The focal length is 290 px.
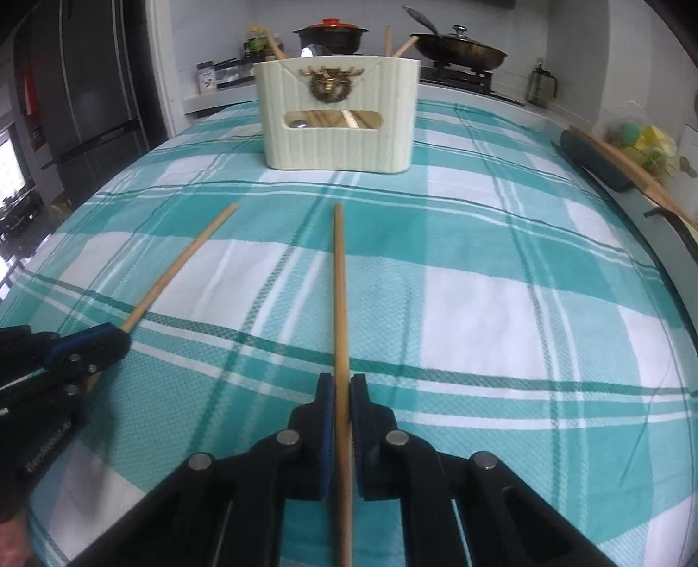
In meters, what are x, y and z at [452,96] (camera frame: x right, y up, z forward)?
(0.260, 0.475, 0.571)

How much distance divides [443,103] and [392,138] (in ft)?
1.61

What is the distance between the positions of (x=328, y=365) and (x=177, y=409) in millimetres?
81

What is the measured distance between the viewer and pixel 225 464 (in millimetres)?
62

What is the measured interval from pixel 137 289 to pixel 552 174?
1.754 feet

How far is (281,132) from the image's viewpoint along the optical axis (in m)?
0.26

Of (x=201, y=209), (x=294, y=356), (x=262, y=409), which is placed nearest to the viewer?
(x=262, y=409)

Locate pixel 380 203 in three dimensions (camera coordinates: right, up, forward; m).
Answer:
(0.027, 0.070, 0.240)

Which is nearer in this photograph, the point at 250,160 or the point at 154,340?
the point at 154,340

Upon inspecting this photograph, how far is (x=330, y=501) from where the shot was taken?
89mm

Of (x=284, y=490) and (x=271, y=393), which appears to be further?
(x=271, y=393)

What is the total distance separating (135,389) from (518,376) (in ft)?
0.69

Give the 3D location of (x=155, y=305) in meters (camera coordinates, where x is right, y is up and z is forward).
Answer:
(-0.130, -0.012, 0.160)

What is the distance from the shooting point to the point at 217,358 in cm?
13.3

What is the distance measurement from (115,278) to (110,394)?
0.368 ft

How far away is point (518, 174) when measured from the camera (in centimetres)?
31.4

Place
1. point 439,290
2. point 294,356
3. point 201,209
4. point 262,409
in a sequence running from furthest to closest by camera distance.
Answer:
point 201,209
point 439,290
point 294,356
point 262,409

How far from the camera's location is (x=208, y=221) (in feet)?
0.74

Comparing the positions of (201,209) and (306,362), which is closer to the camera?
(306,362)

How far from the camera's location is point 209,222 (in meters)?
0.22

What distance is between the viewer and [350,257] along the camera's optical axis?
18.9cm

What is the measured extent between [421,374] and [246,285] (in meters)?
0.12

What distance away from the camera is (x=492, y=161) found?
0.34 meters
